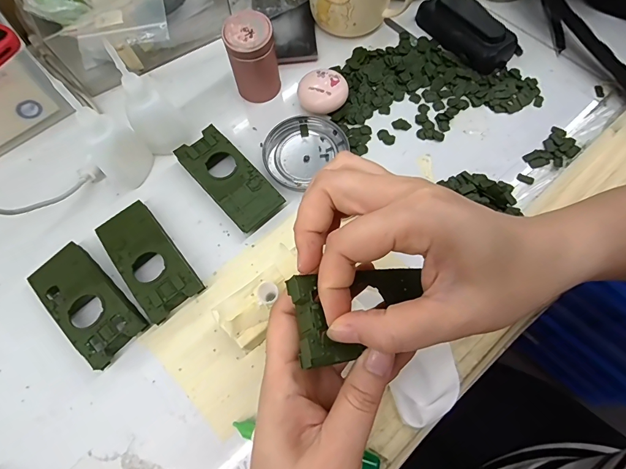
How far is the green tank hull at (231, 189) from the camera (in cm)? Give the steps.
Edges: (184, 144), (260, 226)
Physical size ≈ 10.2 cm
Size in pixels = sqrt((260 - 184)^2 + (226 - 144)^2) = 112 px
Focal length ≈ 360 px
Depth = focal length * physical size / size in pixels = 360 * 10.2 / 112 = 32.8 cm
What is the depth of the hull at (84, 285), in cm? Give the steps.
Edges: (47, 260), (122, 347)
Physical size ≈ 9.3 cm
Size in pixels = sqrt((122 - 47)^2 + (347 - 260)^2) = 115 px
Depth = focal length * physical size / size in pixels = 360 * 9.3 / 115 = 29.1 cm
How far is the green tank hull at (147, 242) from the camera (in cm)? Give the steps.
Edges: (115, 215), (178, 305)
Physical size ≈ 9.2 cm
Size in pixels = sqrt((178 - 115)^2 + (305 - 215)^2) = 110 px
Depth = focal length * physical size / size in pixels = 360 * 9.2 / 110 = 30.1 cm
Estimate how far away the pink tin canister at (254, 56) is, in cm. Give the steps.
Edges: (243, 10), (257, 103)
Physical size ≈ 9.0 cm
Size in pixels = sqrt((257 - 243)^2 + (103 - 10)^2) = 94 px
Depth = focal length * physical size / size in pixels = 360 * 9.0 / 94 = 34.5 cm
